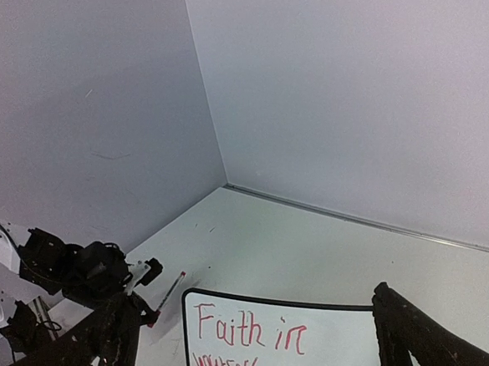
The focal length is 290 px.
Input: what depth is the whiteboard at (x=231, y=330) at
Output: roughly 0.329 metres
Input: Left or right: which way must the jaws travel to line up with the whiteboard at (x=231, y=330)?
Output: left
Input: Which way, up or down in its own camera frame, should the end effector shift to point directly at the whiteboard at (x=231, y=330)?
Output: down
